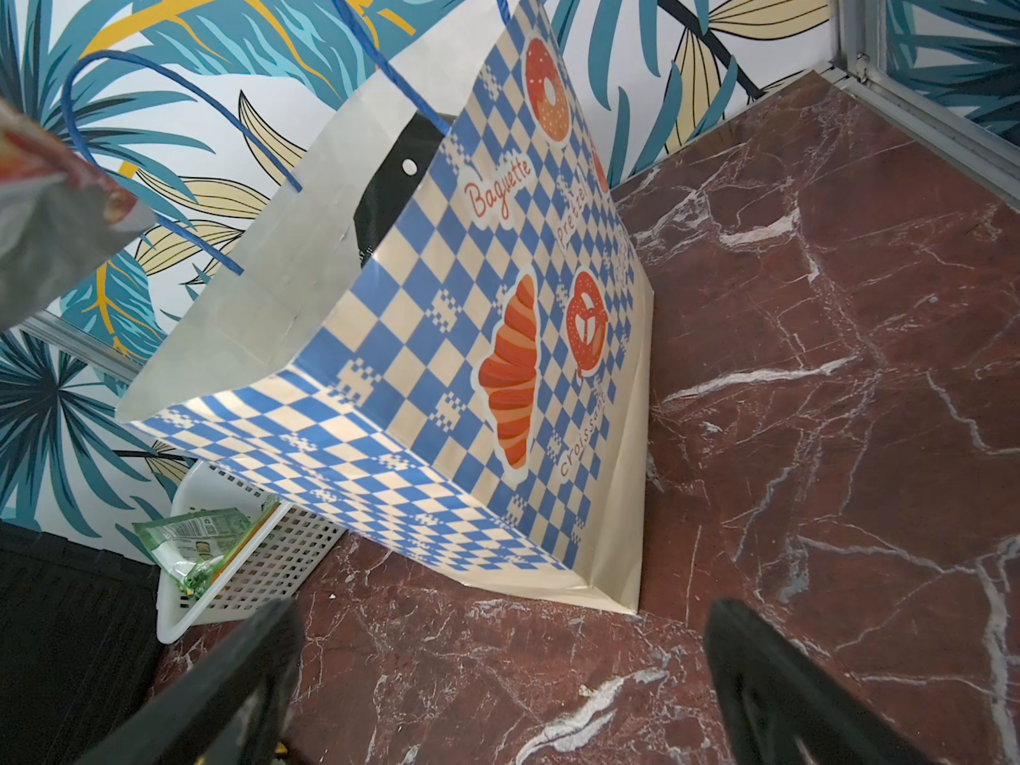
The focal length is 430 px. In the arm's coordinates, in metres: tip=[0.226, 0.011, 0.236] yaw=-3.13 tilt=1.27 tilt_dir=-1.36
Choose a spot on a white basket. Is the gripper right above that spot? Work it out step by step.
White basket: pixel (284, 551)
Spot straight below the gripper: (730, 734)
Gap right in the picture ≈ -0.377 m
Gap up in the picture ≈ 0.152 m
Picture right, in the arm's axes = (cos(yaw), sin(yaw)) = (cos(-3.13), sin(-3.13)) = (-1.000, -0.012)
Picture up, in the arm's axes = (-sin(yaw), cos(yaw)) = (0.012, -1.000)
Move = gap right · picture right + gap up · picture up = -0.377 · (-1.000, -0.012) + 0.152 · (0.012, -1.000) = (0.379, -0.147) m
New position = tip + move = (0.226, 0.011) + (0.379, -0.147) = (0.605, -0.136) m
Distance to move = √(0.379² + (-0.147)²) = 0.407 m
Lined up (within 0.02 m)? 0.407 ≥ 0.02, so no
